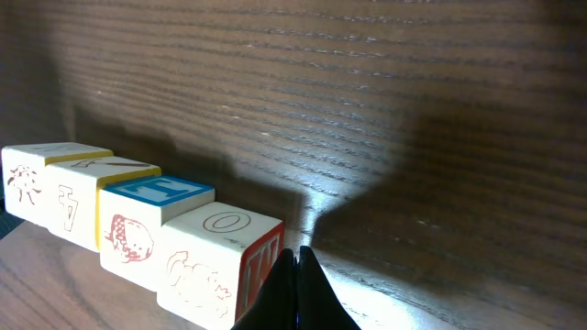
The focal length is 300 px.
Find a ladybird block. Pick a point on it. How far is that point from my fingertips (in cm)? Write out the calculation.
Where the fingertips would meet: at (290, 272), depth ≈ 9.5 cm
Ladybird block: at (141, 202), depth ≈ 9.8 cm
Ahead = object depth - fingertip depth = 9.8 - 9.5 = 0.3 cm
Right of the fingertips ≈ -4.9 cm
Down from the fingertips ≈ -2.2 cm
Distance = sqrt(ahead^2 + right^2 + down^2) = sqrt(0.3^2 + (-4.9)^2 + (-2.2)^2) = 5.4 cm
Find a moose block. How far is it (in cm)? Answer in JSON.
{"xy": [27, 159], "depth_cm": 11.8}
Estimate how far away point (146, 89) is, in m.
0.132
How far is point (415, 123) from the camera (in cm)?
8.9
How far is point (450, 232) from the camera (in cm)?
8.9
